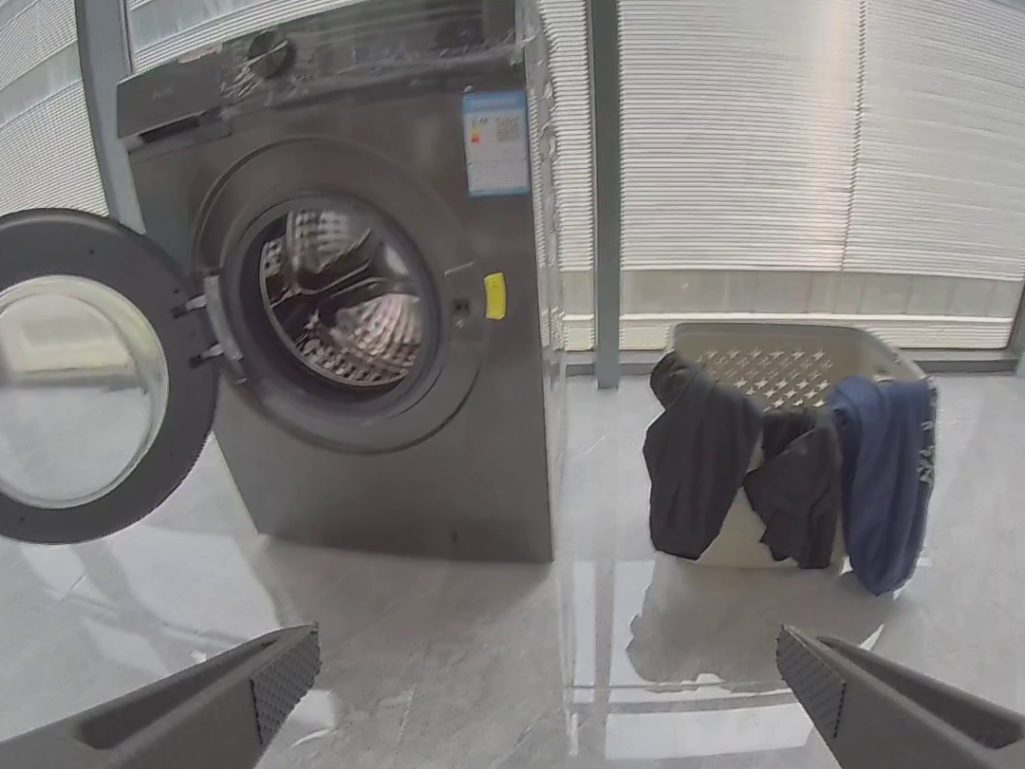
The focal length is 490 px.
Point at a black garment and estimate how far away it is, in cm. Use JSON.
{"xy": [708, 427], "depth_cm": 61.2}
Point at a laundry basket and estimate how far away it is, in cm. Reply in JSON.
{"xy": [784, 366], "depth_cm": 84.0}
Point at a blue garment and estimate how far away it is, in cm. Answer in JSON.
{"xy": [885, 422], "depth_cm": 56.6}
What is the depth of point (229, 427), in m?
0.751
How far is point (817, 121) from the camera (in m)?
1.117
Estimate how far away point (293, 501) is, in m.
0.816
